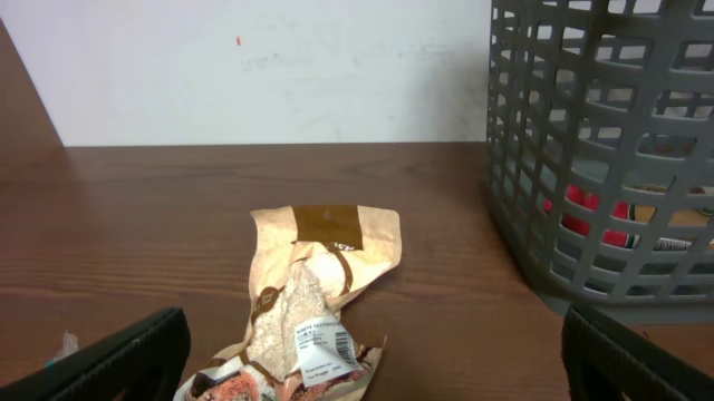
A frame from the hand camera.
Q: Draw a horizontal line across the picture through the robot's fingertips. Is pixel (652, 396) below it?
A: yes
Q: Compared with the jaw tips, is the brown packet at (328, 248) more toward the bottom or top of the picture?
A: top
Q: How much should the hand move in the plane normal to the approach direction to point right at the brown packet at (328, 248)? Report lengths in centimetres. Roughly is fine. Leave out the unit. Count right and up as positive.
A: -3, -11
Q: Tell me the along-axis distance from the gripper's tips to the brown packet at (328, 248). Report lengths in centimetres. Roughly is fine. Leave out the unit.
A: 21
